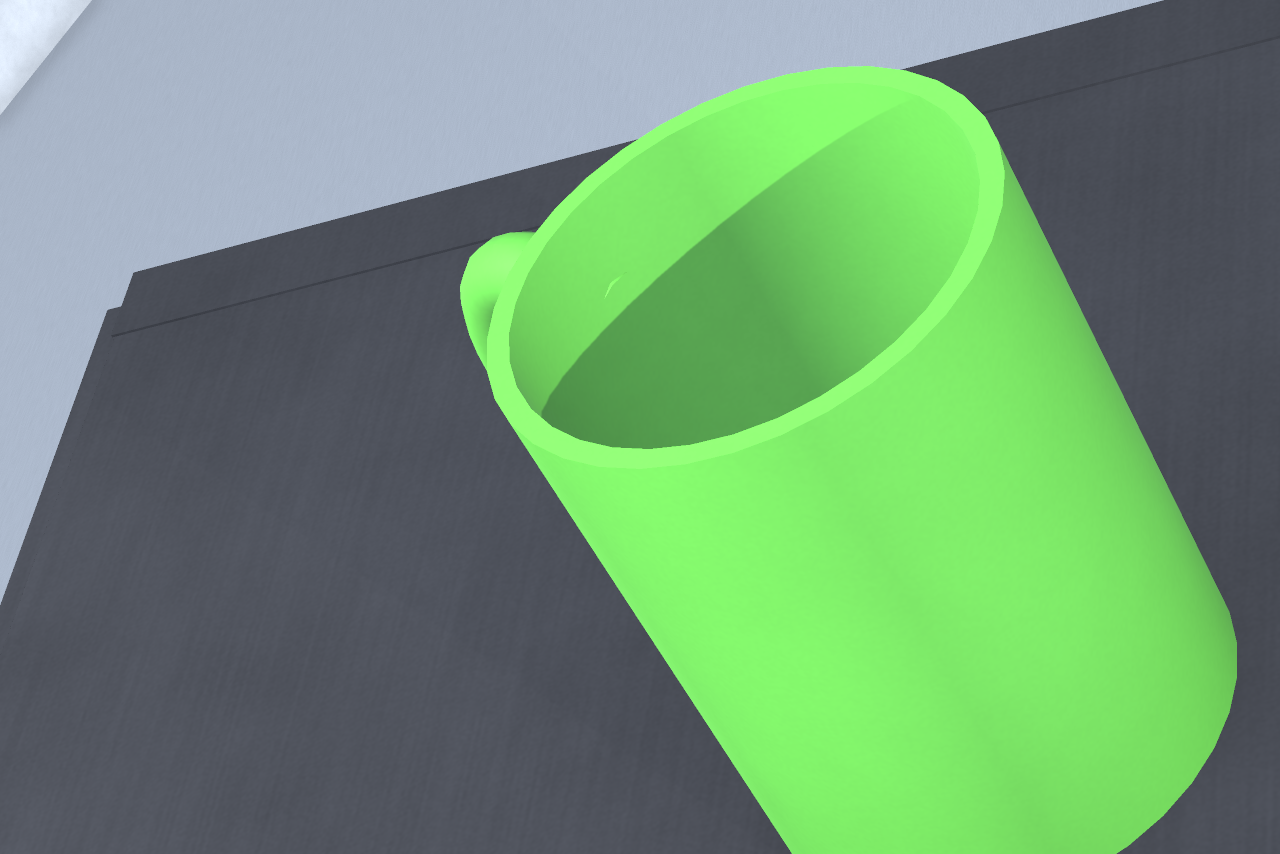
Quick one: depth of point (372, 194)? Tell me briefly.

The camera is 340.4 cm from point (372, 194).

The mug located at (890, 523) from point (1157, 722), distance? Tell me briefly.

I get 5.6 cm.

What's the distance from my viewpoint to the mug located at (890, 523)? Tell me briefly.

38.8 cm.

